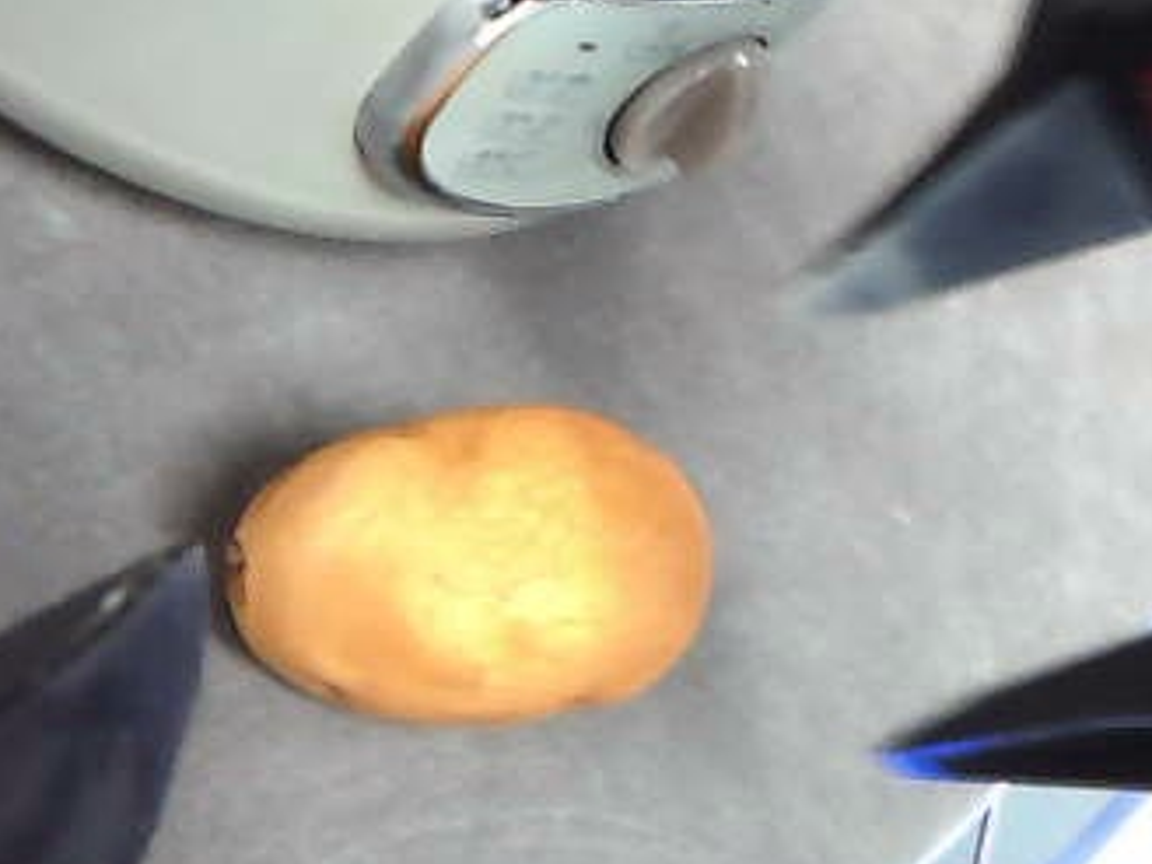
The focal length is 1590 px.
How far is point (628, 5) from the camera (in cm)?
28.9
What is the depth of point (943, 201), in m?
0.283
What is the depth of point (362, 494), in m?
0.289
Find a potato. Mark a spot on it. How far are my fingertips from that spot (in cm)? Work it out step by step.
Where the fingertips would meet: at (739, 588), depth ~ 13.3 cm
Potato: at (474, 561), depth ~ 28.7 cm
Ahead = object depth - fingertip depth = 28.7 - 13.3 = 15.4 cm
Right of the fingertips ~ -4.8 cm
Down from the fingertips ~ 2.6 cm
Straight-line distance = sqrt(ahead**2 + right**2 + down**2) = sqrt(15.4**2 + (-4.8)**2 + 2.6**2) = 16.3 cm
